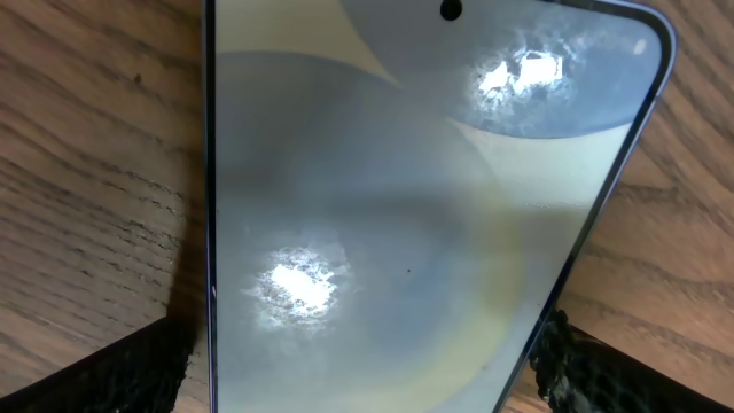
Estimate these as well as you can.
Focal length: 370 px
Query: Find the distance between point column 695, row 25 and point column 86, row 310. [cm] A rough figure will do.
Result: 14cm.
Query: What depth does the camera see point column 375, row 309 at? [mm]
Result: 91mm.
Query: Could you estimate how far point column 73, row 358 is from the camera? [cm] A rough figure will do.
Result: 10cm.
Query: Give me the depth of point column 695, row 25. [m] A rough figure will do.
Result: 0.07m.
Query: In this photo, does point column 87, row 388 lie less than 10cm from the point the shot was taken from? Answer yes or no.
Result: Yes.
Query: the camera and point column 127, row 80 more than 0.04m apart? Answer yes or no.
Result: Yes.
